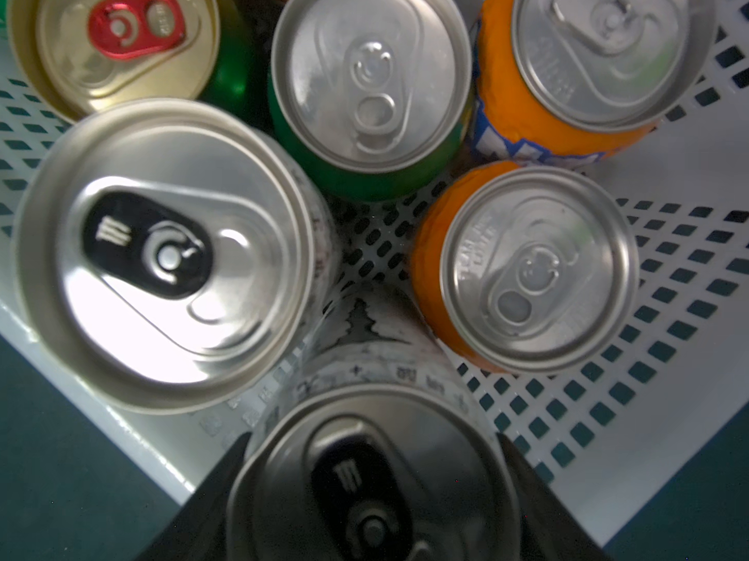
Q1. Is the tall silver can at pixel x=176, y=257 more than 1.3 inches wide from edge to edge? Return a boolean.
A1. True

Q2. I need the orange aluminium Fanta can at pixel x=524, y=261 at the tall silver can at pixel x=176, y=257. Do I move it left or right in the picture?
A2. Left

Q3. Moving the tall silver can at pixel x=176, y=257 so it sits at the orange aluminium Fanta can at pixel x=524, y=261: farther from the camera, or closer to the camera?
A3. Farther

